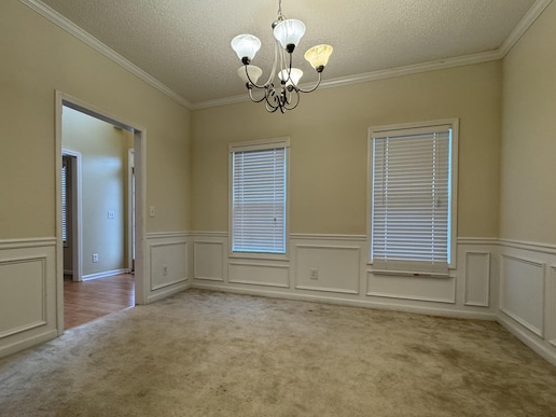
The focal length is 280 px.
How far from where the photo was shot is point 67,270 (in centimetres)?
486

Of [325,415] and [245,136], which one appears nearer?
[325,415]

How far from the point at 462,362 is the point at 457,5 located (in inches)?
112

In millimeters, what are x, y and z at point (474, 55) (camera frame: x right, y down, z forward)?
(2072, -1608, 3218)

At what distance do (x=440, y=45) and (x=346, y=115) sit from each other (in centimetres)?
109

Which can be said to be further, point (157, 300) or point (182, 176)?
point (182, 176)

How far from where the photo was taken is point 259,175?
396 centimetres

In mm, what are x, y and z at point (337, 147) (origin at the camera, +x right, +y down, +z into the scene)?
(738, -759, 3618)

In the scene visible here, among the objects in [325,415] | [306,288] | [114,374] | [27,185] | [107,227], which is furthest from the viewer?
[107,227]

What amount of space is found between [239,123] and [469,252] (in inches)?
130

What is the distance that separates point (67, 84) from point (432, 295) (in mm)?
4345

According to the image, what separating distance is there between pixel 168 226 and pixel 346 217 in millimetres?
2395

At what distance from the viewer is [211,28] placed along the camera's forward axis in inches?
104

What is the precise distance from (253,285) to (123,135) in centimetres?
431

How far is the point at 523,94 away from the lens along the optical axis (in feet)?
9.01

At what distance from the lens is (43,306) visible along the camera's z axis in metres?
2.21

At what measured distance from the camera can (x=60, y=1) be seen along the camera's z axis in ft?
7.46

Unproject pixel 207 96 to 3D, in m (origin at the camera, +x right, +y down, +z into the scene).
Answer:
(-1.04, -1.60, 4.05)

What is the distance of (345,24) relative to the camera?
267cm

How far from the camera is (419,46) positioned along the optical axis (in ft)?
10.0

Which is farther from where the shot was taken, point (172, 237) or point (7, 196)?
point (172, 237)

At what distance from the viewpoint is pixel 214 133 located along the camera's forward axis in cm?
419

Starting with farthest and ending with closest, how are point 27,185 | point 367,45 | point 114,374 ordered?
point 367,45 → point 27,185 → point 114,374
